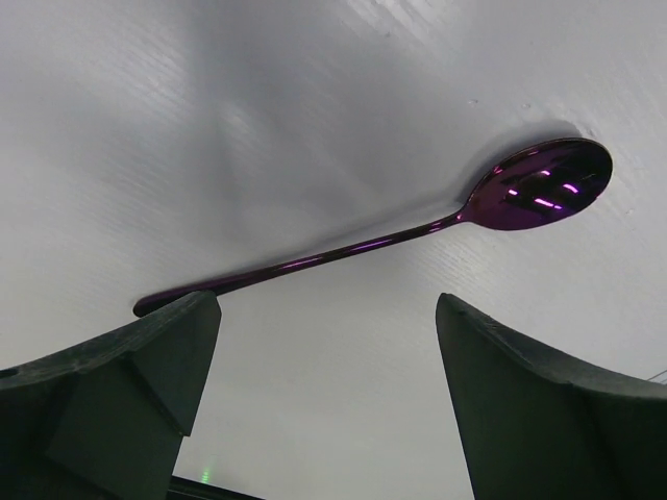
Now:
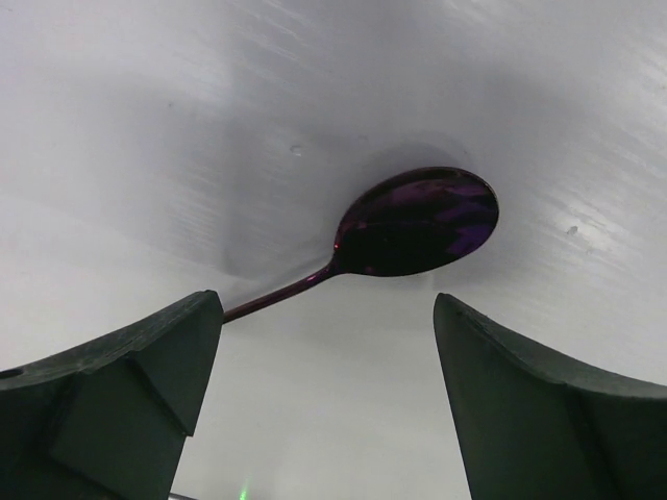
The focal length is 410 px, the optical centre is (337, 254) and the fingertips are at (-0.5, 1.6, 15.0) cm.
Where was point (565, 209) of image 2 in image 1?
[632, 192]
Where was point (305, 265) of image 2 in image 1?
[427, 213]
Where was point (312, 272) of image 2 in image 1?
[438, 218]
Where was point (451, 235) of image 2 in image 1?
[564, 198]
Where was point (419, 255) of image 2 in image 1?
[534, 214]
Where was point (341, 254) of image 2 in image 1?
[473, 204]
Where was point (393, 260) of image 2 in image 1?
[515, 215]
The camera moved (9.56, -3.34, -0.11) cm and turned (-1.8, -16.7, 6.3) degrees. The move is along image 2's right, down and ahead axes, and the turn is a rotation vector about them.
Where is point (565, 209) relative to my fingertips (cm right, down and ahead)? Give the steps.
Match in image 1: (632, 192)
Lens distortion: small
Corrected for the turn = (632, 192) rotated by (1.8, 16.7, -6.3) degrees = (860, 105)
Parallax in x = 860 - 565 = 295 px
Pixels from centre = 860 - 337 = 523 px
Depth = (focal length · move right - pixels from centre · move ahead) / parallax = (410 · 9.56 - 523 · (-0.11)) / 295 = (3919.6 - (-57.53)) / 295 = 3977.13 / 295 = 13.5 cm
Right of the camera = (x - centre x) · depth / focal length = (565 - 337) · 13.5 / 410 = 7.5 cm
Down from the camera = (y - centre y) · depth / focal length = (209 - 254) · 13.5 / 410 = -1.5 cm
Offset = (right, down, depth) - fingertips = (7.5, -1.5, 13.5) - (-0.5, 1.6, 15.0) = (8.0, -3.1, -1.5) cm
Between the fingers? no
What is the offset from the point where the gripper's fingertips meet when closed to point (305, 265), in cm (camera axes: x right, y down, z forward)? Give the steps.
Match in image 1: (427, 213)
Lens distortion: small
Corrected for the turn = (427, 213) rotated by (1.8, 16.7, -6.3) degrees = (559, 176)
Parallax in x = 559 - 305 = 254 px
Pixels from centre = 559 - 337 = 222 px
Depth = (focal length · move right - pixels from centre · move ahead) / parallax = (410 · 9.56 - 222 · (-0.11)) / 254 = (3919.6 - (-24.42)) / 254 = 3944.02 / 254 = 15.5 cm
Right of the camera = (x - centre x) · depth / focal length = (305 - 337) · 15.5 / 410 = -1.2 cm
Down from the camera = (y - centre y) · depth / focal length = (265 - 254) · 15.5 / 410 = 0.4 cm
Offset = (right, down, depth) - fingertips = (-1.2, 0.4, 15.5) - (-0.5, 1.6, 15.0) = (-0.7, -1.2, 0.5) cm
Between the fingers? maybe
